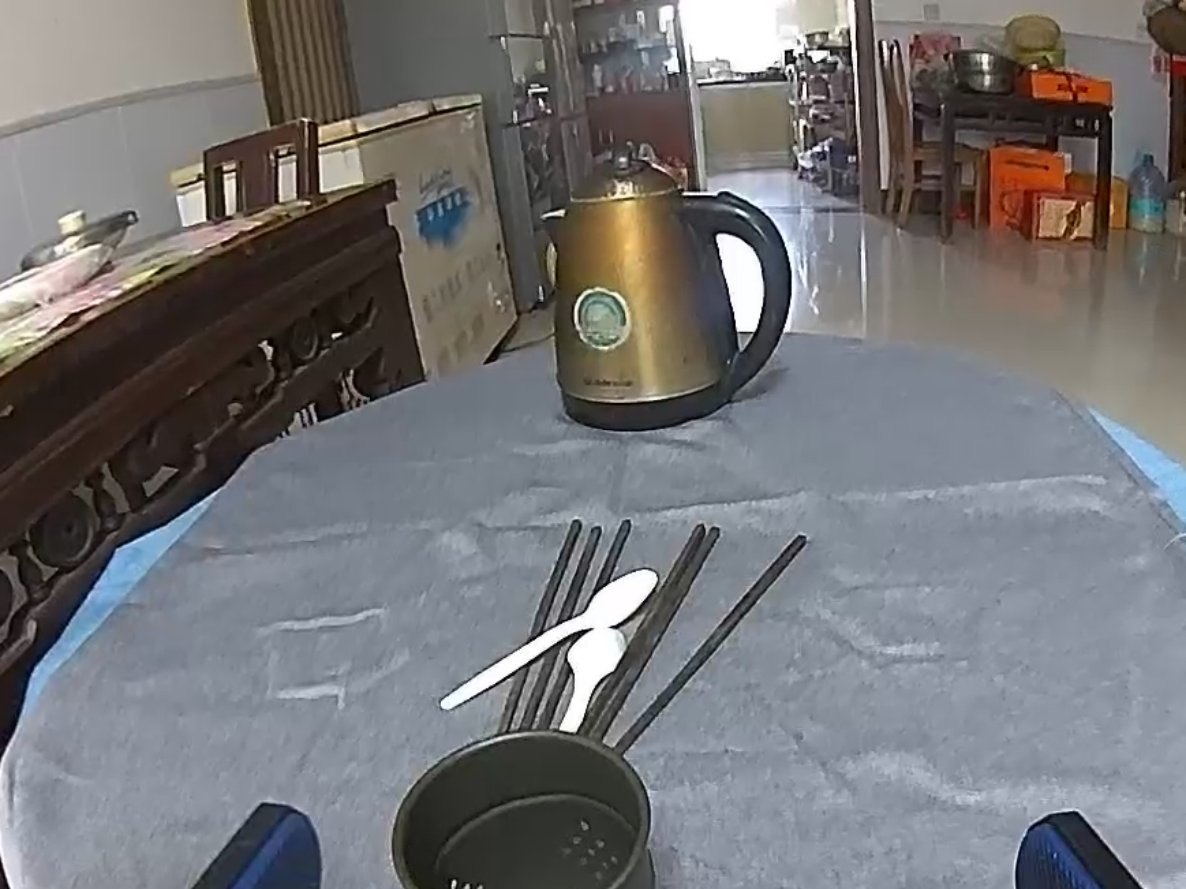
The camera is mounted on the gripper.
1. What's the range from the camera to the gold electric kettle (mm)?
675 mm
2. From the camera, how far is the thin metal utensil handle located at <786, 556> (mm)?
529 mm
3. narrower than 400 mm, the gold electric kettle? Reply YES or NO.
YES
